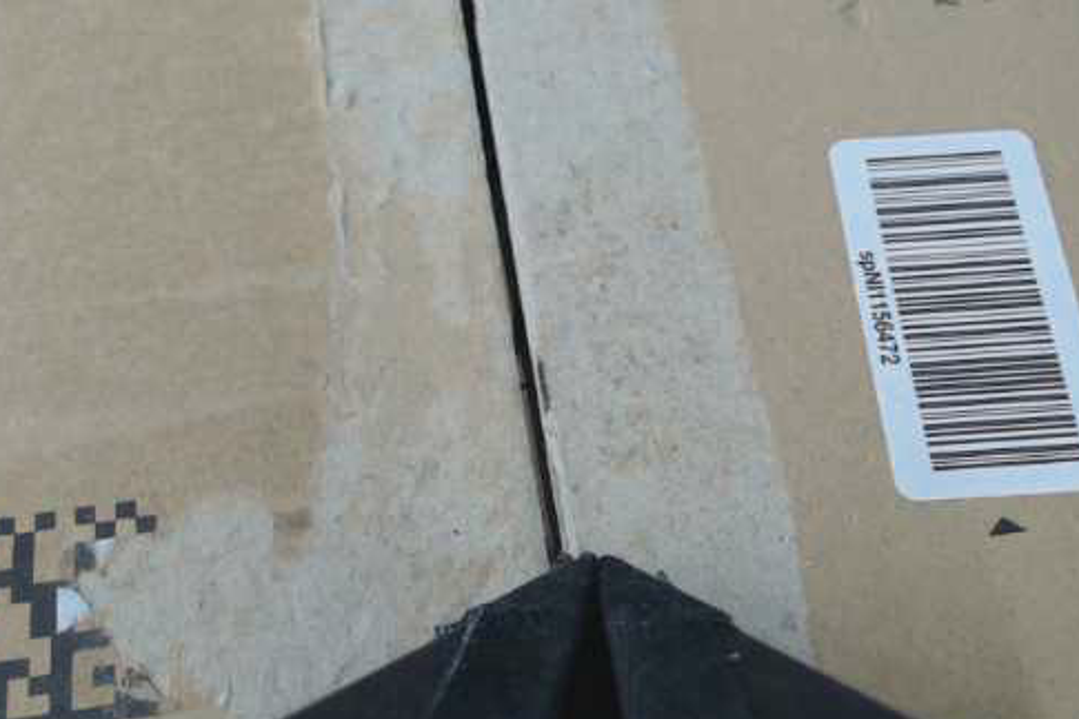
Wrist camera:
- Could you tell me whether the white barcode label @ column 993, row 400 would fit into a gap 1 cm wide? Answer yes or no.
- no
